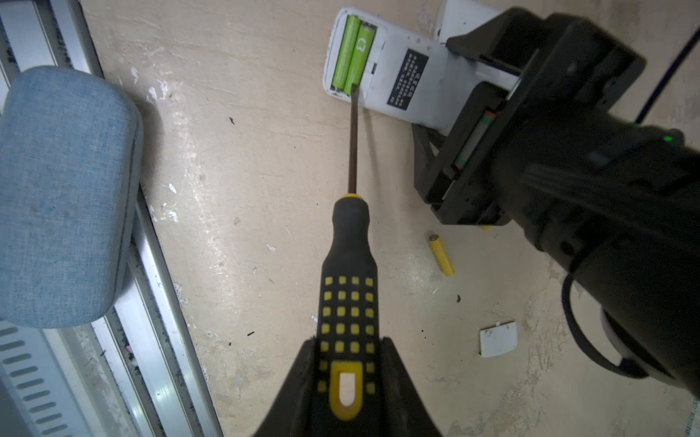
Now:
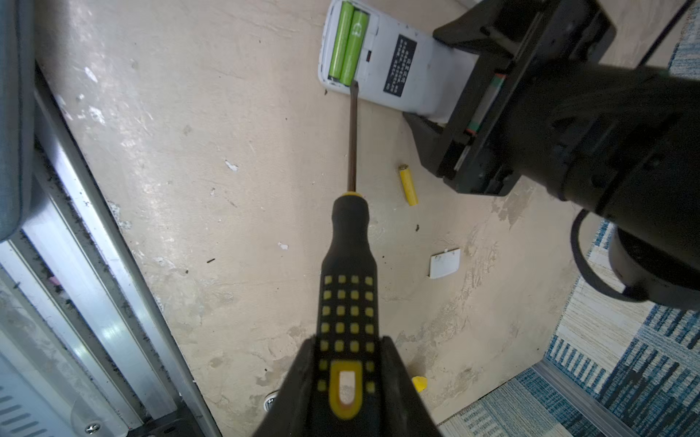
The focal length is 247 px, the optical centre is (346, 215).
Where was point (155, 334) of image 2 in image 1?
[199, 404]
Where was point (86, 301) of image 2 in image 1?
[149, 368]
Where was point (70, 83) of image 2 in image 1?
[158, 196]
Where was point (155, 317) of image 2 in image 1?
[201, 387]
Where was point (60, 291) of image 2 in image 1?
[132, 358]
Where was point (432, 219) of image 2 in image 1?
[474, 288]
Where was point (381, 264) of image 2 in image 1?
[421, 339]
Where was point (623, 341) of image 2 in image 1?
out of view
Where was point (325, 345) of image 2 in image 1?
on the gripper
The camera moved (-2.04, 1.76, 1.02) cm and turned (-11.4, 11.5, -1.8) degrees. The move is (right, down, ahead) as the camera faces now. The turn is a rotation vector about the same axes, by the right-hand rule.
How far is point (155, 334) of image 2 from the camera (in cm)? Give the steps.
Same point in image 1: (199, 404)
Lens distortion: small, but non-square pixels can throw off triangulation
Estimated depth ≈ 21.7 cm
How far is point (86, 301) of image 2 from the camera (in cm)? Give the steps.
Same point in image 1: (149, 368)
Lens distortion: small, but non-square pixels can throw off triangulation
Estimated depth ≈ 18.6 cm
